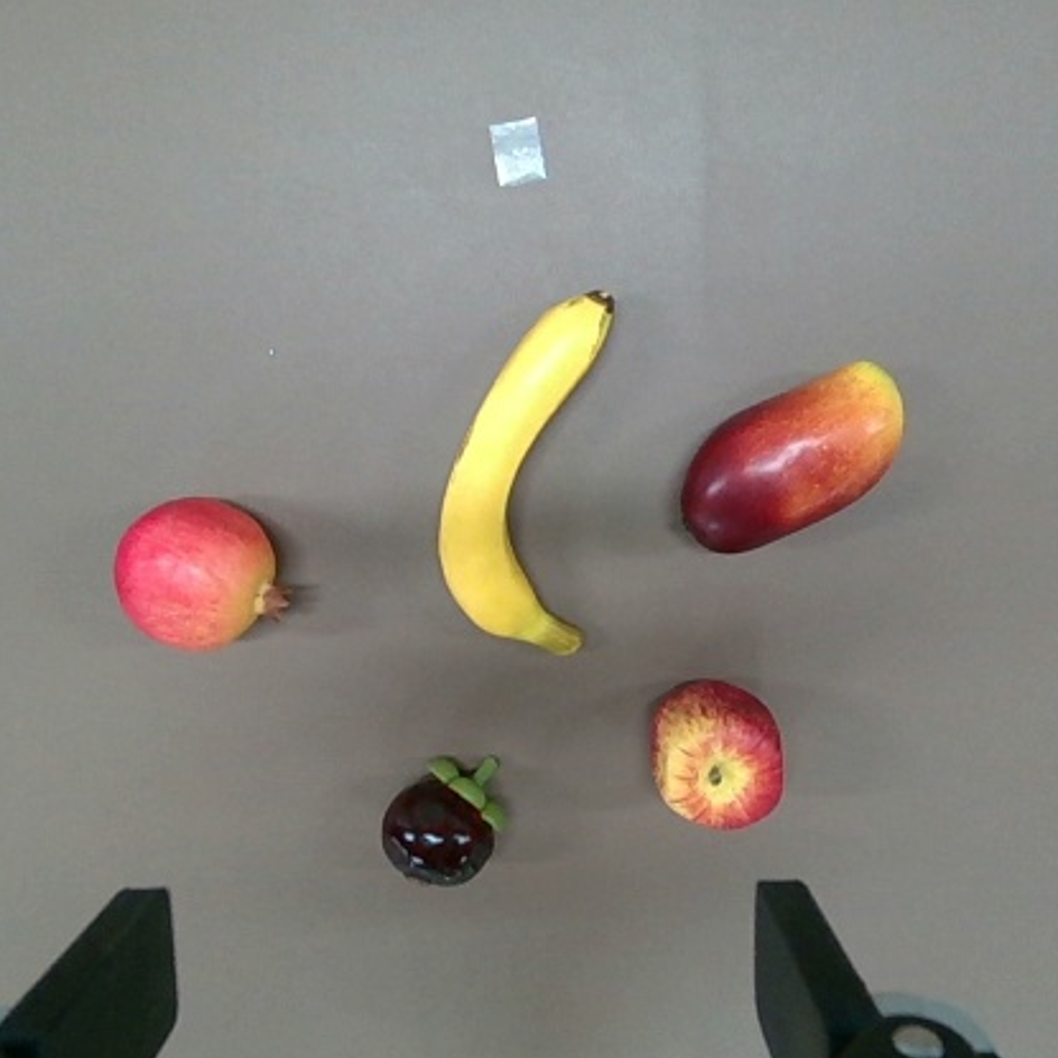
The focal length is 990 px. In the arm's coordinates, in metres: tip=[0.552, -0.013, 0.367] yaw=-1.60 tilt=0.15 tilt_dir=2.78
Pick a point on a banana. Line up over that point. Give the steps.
Banana: pixel (503, 472)
Going straight down, the gripper lands at: (548, 487)
Error right in the picture ~ -0.020 m
Error up in the picture ~ 0.014 m
Picture right, in the arm's axes = (cos(yaw), sin(yaw)) = (cos(-1.60), sin(-1.60)) = (-0.029, -1.000)
Picture up, in the arm's axes = (-sin(yaw), cos(yaw)) = (1.000, -0.029)
Move = error right * picture right + error up * picture up = -0.020 * (-0.029, -1.000) + 0.014 * (1.000, -0.029) = (0.015, 0.020) m
Target = tip + move = (0.552, -0.013) + (0.015, 0.020) = (0.567, 0.007) m
Length of the move = sqrt(0.015**2 + 0.020**2) = 0.025 m
Lined up to begin with (within 0.02 m)? 0.025 >= 0.02, so no
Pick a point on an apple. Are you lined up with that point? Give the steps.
Apple: pixel (717, 755)
Going straight down, the gripper lands at: (548, 487)
Error right in the picture ~ 0.085 m
Error up in the picture ~ -0.127 m
Picture right, in the arm's axes = (cos(yaw), sin(yaw)) = (cos(-1.60), sin(-1.60)) = (-0.029, -1.000)
Picture up, in the arm's axes = (-sin(yaw), cos(yaw)) = (1.000, -0.029)
Move = error right * picture right + error up * picture up = 0.085 * (-0.029, -1.000) + (-0.127) * (1.000, -0.029) = (-0.129, -0.081) m
Target = tip + move = (0.552, -0.013) + (-0.129, -0.081) = (0.423, -0.094) m
Length of the move = sqrt((-0.129)**2 + (-0.081)**2) = 0.152 m
Lined up (within 0.02 m)? 0.152 >= 0.02, so no
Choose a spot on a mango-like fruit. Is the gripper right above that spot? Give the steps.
Mango-like fruit: pixel (794, 452)
Going straight down, the gripper lands at: (548, 487)
Error right in the picture ~ 0.117 m
Error up in the picture ~ 0.025 m
Picture right, in the arm's axes = (cos(yaw), sin(yaw)) = (cos(-1.60), sin(-1.60)) = (-0.029, -1.000)
Picture up, in the arm's axes = (-sin(yaw), cos(yaw)) = (1.000, -0.029)
Move = error right * picture right + error up * picture up = 0.117 * (-0.029, -1.000) + 0.025 * (1.000, -0.029) = (0.022, -0.118) m
Target = tip + move = (0.552, -0.013) + (0.022, -0.118) = (0.574, -0.131) m
Length of the move = sqrt(0.022**2 + (-0.118)**2) = 0.120 m
Lined up (within 0.02 m)? 0.120 >= 0.02, so no
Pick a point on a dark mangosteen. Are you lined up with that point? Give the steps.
Dark mangosteen: pixel (442, 824)
Going straight down, the gripper lands at: (548, 487)
Error right in the picture ~ -0.057 m
Error up in the picture ~ -0.171 m
Picture right, in the arm's axes = (cos(yaw), sin(yaw)) = (cos(-1.60), sin(-1.60)) = (-0.029, -1.000)
Picture up, in the arm's axes = (-sin(yaw), cos(yaw)) = (1.000, -0.029)
Move = error right * picture right + error up * picture up = -0.057 * (-0.029, -1.000) + (-0.171) * (1.000, -0.029) = (-0.169, 0.062) m
Target = tip + move = (0.552, -0.013) + (-0.169, 0.062) = (0.383, 0.049) m
Length of the move = sqrt((-0.169)**2 + 0.062**2) = 0.180 m
Lined up (within 0.02 m)? 0.180 >= 0.02, so no
